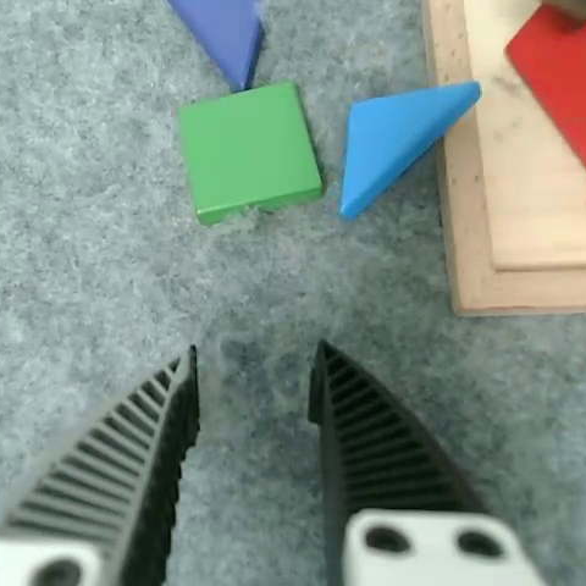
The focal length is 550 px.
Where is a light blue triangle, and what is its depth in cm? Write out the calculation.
Location: (399, 128)
Edges: (365, 100), (418, 157)
Size in pixels = sqrt((418 - 365)^2 + (157 - 100)^2) = 78 px
Actual size ≈ 2.2 cm
Depth = focal length * actual size / size in pixels = 550 * 2.2 / 78 = 15.5 cm
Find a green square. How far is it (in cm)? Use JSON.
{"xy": [247, 149], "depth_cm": 15.4}
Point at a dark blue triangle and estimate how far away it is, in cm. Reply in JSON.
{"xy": [222, 31], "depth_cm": 16.5}
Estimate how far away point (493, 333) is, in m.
0.148
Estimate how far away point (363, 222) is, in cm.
15.7
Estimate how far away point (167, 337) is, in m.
0.155
